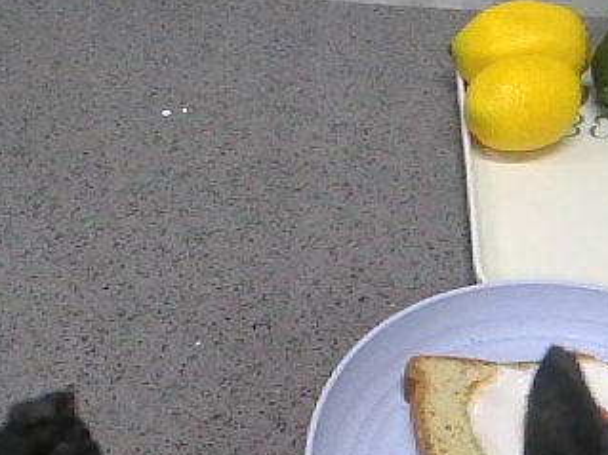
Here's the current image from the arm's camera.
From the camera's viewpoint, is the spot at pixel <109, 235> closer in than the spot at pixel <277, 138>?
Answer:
yes
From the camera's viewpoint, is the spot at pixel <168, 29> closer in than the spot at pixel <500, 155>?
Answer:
no
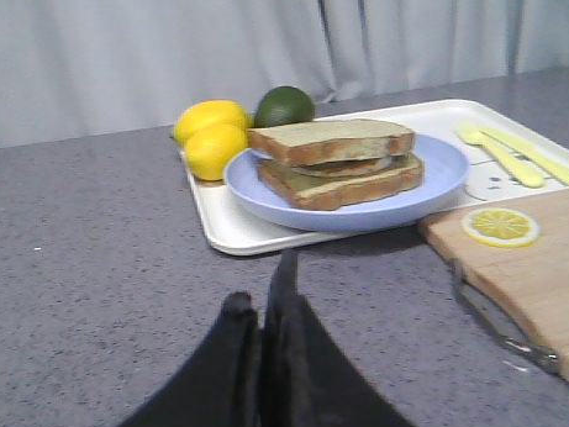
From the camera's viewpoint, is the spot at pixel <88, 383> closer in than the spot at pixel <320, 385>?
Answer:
no
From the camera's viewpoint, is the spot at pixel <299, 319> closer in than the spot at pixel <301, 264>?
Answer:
yes
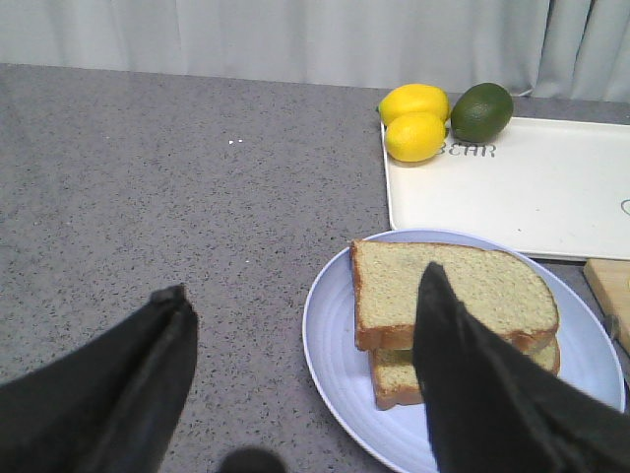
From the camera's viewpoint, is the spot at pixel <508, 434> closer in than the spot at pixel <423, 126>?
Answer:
yes
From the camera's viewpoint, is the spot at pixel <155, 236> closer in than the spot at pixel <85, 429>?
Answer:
no
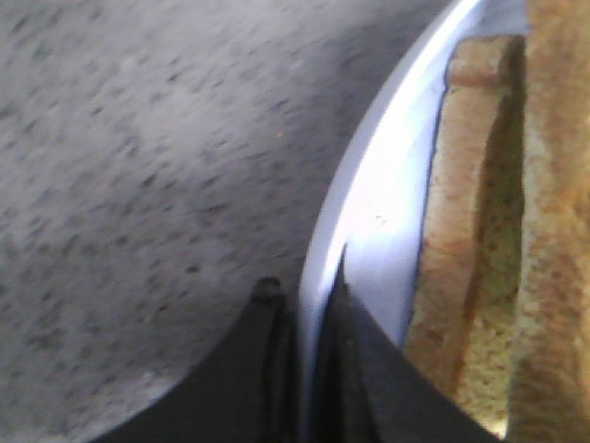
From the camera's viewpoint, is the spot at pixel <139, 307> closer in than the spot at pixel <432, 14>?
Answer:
yes
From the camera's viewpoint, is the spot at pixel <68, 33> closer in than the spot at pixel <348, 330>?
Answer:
no
